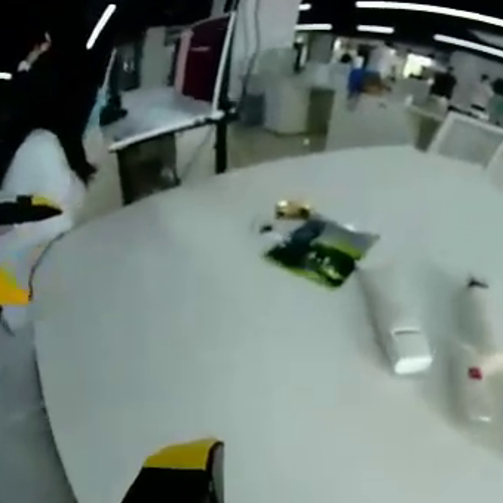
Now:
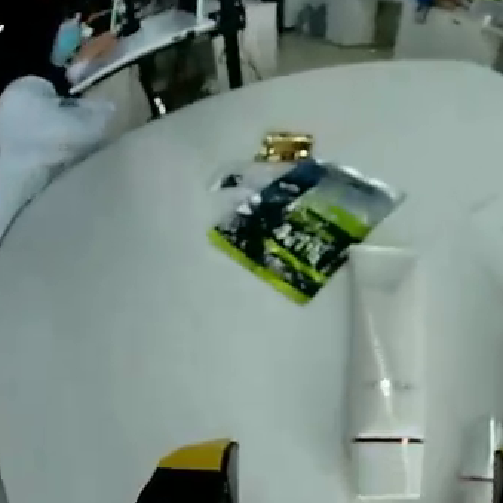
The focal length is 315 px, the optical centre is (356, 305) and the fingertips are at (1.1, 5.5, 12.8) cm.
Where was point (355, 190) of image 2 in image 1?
[347, 234]
